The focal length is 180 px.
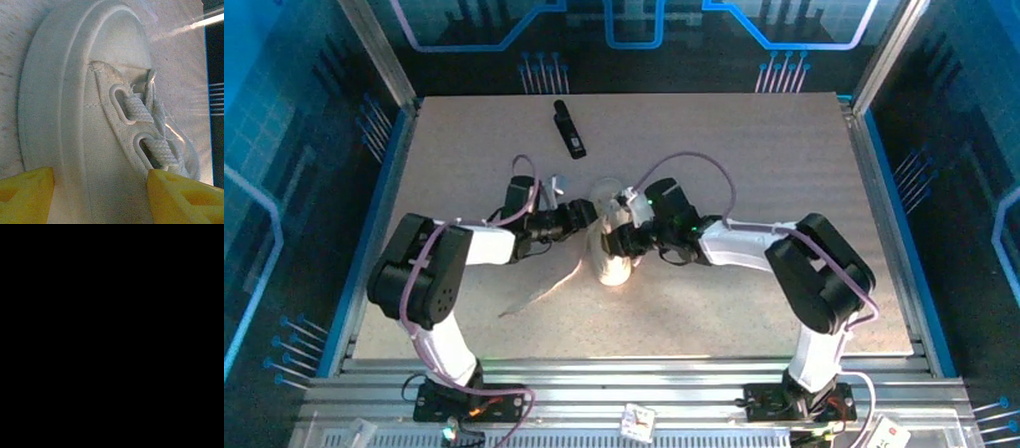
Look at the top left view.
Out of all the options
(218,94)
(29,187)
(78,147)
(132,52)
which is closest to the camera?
(29,187)

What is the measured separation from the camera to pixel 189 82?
17.17 inches

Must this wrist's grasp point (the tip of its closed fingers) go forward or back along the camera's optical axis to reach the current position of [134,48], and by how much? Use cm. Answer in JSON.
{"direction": "forward", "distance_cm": 3.5}

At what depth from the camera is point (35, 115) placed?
9.8cm

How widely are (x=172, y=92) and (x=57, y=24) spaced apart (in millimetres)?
267

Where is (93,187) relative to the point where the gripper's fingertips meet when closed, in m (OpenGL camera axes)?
(-0.004, -0.005, -0.001)

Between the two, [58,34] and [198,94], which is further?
[198,94]

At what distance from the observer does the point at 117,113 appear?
3.88 inches

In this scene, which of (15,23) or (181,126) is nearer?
(15,23)

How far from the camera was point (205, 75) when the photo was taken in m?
0.604

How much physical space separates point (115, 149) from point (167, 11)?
32.6 centimetres

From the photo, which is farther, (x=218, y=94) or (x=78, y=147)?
(x=218, y=94)

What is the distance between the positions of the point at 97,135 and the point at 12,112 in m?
0.051

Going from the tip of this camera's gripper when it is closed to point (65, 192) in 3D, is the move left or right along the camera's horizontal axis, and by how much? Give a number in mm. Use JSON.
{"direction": "left", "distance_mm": 19}

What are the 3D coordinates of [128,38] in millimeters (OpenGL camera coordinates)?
(11, 50, -123)

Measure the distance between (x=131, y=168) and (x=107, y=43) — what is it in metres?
0.072

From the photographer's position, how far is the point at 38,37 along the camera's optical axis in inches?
4.21

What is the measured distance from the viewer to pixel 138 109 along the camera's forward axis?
4.16 inches

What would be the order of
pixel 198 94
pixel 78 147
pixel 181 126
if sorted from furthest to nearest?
1. pixel 198 94
2. pixel 181 126
3. pixel 78 147

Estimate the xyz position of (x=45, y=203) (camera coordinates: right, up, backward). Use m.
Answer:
(-0.030, -0.042, -0.081)

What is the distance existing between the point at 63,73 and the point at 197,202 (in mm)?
84

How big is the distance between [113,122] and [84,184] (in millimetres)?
35

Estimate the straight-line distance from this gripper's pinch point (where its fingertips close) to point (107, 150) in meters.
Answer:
0.014

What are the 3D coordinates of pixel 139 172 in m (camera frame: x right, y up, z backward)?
(0.015, -0.033, -0.100)

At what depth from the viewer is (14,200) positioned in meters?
0.059

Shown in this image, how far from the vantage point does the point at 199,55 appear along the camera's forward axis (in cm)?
54.7

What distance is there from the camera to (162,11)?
313 millimetres
